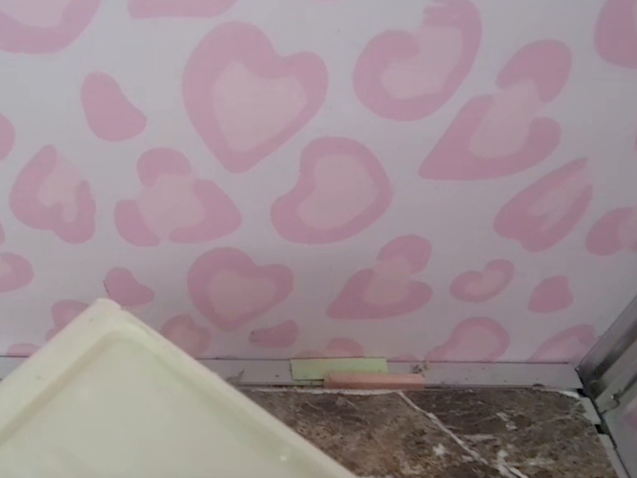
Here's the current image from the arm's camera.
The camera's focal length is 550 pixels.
Of the point at column 24, row 135 and the cabinet at pixel column 135, row 475, which has the smaller depth?
A) the cabinet at pixel column 135, row 475
B) the point at column 24, row 135
A
Compute the depth of the point at column 521, row 117 in camera coordinates.
A) 1.739 m
B) 0.341 m
C) 1.010 m
D) 0.587 m
B
What's the range from the camera to the point at column 371, row 397?
A) 0.406 m
B) 0.862 m
A
I'd like the distance from the camera to the point at column 377, row 36.
A) 0.036 m
B) 0.299 m
C) 0.073 m
D) 0.148 m
B
What's the depth of the point at column 128, row 475 in this frame?
A) 0.072 m
B) 0.048 m
C) 0.164 m
D) 0.109 m
D
